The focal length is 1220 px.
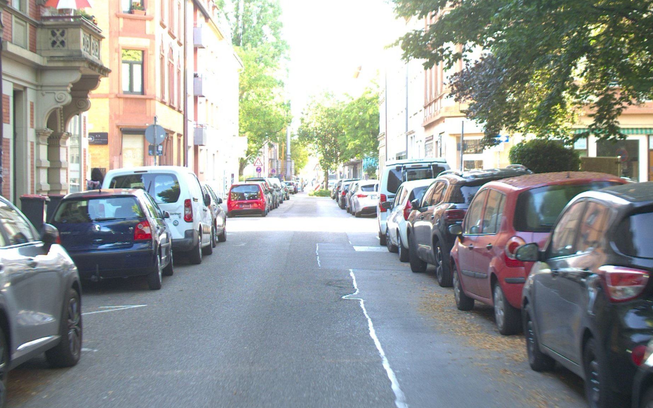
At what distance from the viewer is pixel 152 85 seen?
50.0 meters

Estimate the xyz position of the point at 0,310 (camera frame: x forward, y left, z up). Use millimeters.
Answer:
(7422, 1986, -645)

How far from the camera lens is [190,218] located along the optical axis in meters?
21.5

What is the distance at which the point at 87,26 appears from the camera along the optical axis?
28639 mm

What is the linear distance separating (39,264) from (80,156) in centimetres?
2388

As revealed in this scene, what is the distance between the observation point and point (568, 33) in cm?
2553

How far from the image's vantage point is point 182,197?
21434 millimetres

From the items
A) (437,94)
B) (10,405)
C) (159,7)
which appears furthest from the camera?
(437,94)

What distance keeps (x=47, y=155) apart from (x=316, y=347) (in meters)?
18.5

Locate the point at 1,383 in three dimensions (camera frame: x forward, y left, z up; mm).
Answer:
(7590, 2027, -1114)

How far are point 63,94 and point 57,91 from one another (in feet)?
0.55

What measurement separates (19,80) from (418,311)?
14.3 metres

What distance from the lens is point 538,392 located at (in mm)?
8979

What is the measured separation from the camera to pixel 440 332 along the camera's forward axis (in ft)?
40.8

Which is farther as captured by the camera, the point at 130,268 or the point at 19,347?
the point at 130,268

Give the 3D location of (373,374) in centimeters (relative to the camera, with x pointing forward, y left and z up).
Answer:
(973, -38, -135)

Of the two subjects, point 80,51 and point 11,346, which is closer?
point 11,346

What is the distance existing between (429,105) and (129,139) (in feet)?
63.3

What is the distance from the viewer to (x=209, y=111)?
68.6 metres

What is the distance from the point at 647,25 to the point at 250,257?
845cm

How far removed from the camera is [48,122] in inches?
1122

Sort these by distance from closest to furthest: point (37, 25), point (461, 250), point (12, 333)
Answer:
1. point (12, 333)
2. point (461, 250)
3. point (37, 25)

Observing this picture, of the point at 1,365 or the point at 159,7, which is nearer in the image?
the point at 1,365
